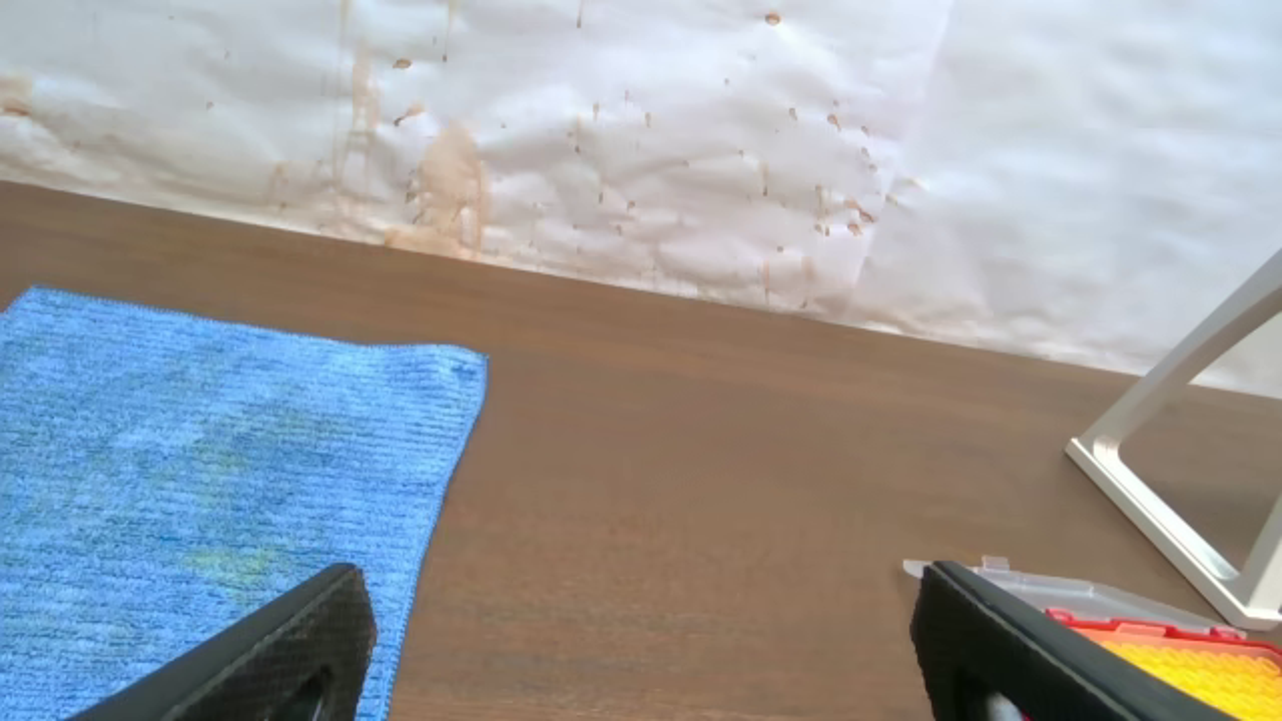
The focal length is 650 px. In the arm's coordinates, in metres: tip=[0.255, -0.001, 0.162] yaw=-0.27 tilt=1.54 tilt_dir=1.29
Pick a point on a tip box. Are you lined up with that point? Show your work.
Tip box: at (1160, 651)
Where the gripper would land, going straight down: below the picture
Offset right in the picture: about 0.237 m
Offset up in the picture: about 0.119 m
Picture right, in the arm's axes = (cos(yaw), sin(yaw)) = (cos(-0.27), sin(-0.27)) = (0.964, -0.267)
Picture up, in the arm's axes = (-sin(yaw), cos(yaw)) = (0.267, 0.964)
Move = offset right * picture right + offset up * picture up = 0.237 * (0.964, -0.267) + 0.119 * (0.267, 0.964) = (0.260, 0.051) m
New position = tip + move = (0.255, -0.001) + (0.260, 0.051) = (0.515, 0.050) m
Length of the move = sqrt(0.260^2 + 0.051^2) = 0.265 m
Lined up (within 0.02 m)? 0.265 >= 0.02, so no
